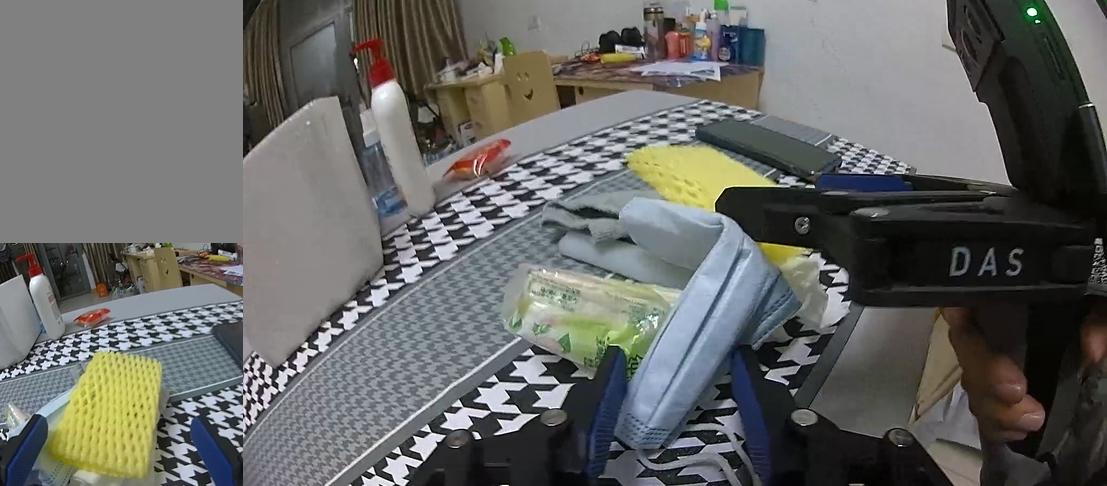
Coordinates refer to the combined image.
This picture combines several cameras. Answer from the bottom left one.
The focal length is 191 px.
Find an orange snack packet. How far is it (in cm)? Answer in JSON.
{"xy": [92, 315], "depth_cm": 40.0}
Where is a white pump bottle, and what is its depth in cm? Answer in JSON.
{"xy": [45, 302], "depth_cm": 35.5}
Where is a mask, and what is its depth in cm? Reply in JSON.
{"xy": [53, 469], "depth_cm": 10.6}
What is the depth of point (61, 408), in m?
0.144
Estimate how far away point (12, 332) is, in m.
0.323
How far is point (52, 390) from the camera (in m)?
0.263
